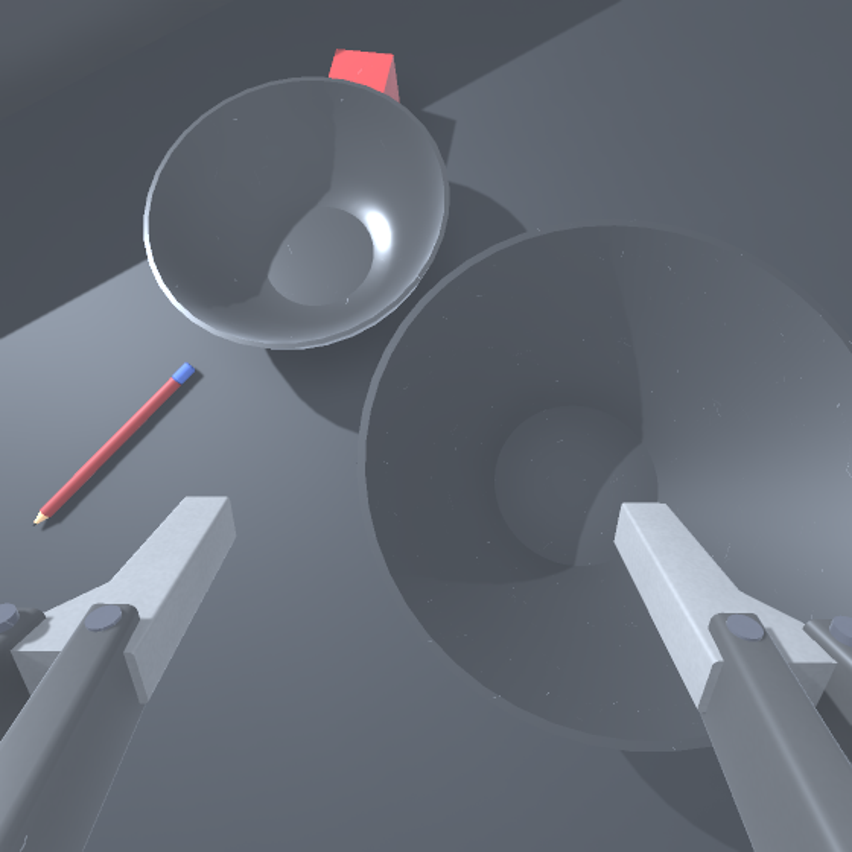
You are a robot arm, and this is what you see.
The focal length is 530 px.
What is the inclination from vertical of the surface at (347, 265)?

about 90 deg

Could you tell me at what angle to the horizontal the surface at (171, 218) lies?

about 65 deg

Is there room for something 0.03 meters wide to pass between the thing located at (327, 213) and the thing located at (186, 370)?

yes

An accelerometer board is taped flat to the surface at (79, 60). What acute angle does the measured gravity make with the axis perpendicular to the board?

about 90 deg

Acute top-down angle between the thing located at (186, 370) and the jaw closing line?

about 50 deg

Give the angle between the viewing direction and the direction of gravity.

about 14 deg

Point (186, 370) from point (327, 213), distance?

about 0.15 meters

